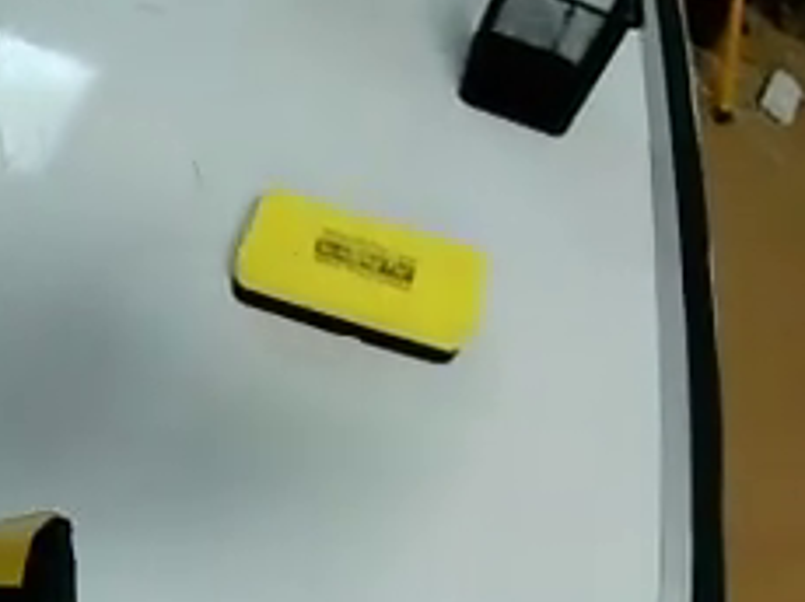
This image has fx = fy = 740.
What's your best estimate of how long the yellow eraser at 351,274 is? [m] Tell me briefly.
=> My estimate is 0.114 m.
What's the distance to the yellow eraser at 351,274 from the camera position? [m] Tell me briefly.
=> 0.328 m, roughly.
